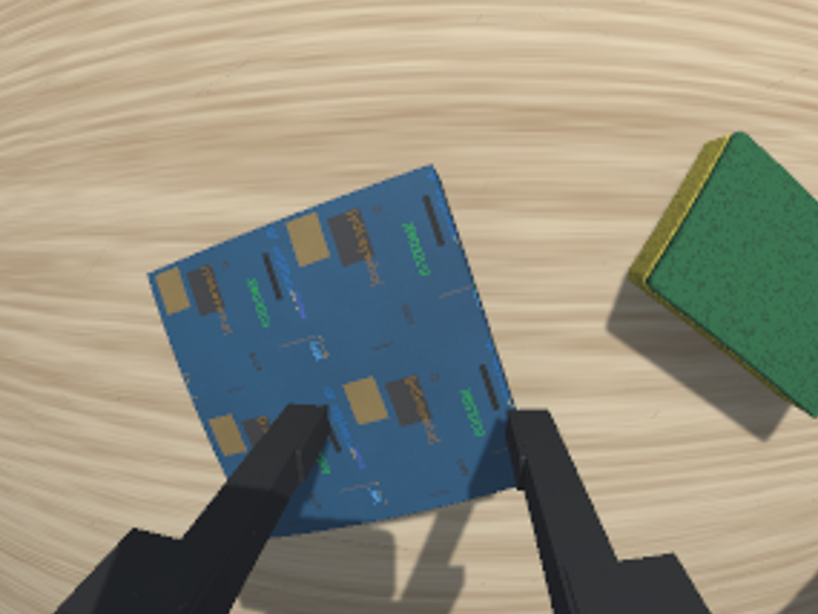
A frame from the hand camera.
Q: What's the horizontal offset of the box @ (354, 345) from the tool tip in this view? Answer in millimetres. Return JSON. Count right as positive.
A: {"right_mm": -21}
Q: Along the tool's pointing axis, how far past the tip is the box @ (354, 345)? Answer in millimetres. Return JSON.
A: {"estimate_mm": 11}
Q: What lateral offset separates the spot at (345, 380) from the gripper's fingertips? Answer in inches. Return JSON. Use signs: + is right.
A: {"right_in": -1.0}
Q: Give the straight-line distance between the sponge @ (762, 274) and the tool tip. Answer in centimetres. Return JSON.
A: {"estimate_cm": 13.8}
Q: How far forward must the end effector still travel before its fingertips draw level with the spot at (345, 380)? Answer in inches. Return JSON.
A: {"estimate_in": 0.4}
